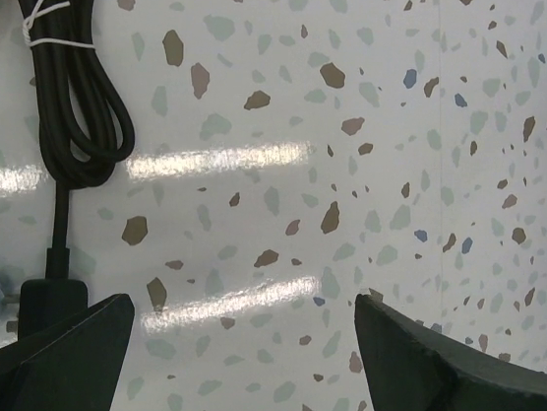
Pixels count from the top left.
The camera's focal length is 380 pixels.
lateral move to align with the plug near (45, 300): 10.2 centimetres to the left
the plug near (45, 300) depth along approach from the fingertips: 2.6 centimetres
